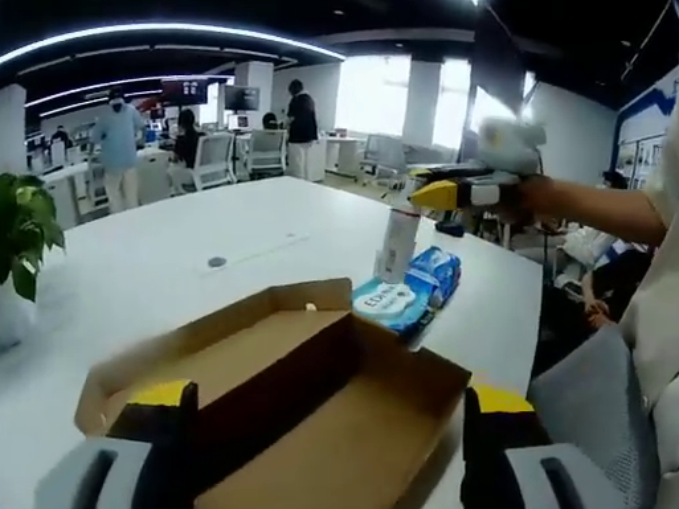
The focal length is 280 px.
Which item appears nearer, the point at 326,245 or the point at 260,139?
the point at 326,245

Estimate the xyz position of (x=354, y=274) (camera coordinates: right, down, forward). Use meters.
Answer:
(0.029, 0.040, 0.558)

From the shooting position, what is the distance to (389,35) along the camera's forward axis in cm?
324.4

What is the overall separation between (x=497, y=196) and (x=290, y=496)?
1.177 ft

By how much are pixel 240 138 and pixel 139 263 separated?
3.16 m

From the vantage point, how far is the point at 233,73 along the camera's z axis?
203.51 inches

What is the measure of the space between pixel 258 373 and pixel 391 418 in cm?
16.3

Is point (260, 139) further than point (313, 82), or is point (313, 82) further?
point (313, 82)

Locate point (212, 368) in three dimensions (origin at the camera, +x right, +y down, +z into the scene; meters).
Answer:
(-0.134, 0.120, 0.255)

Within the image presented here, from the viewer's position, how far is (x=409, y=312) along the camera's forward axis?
386 millimetres

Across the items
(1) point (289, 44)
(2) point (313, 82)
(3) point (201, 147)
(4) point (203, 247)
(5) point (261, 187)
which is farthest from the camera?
(2) point (313, 82)

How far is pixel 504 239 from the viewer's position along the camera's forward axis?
1.83m

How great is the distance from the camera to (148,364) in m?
0.26

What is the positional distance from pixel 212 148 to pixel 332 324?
2.54 metres

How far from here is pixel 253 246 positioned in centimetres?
62.3

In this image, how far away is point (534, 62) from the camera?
7.984 ft

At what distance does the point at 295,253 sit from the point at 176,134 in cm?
255.2

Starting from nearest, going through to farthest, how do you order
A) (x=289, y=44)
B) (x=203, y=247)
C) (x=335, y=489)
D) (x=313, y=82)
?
(x=335, y=489) → (x=203, y=247) → (x=289, y=44) → (x=313, y=82)

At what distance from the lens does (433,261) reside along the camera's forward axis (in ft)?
1.70

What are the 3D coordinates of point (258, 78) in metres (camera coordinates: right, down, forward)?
(-1.676, -3.731, 4.868)

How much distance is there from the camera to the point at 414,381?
0.916 feet

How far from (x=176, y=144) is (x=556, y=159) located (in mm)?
4717

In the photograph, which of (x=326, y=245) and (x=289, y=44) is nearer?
(x=326, y=245)
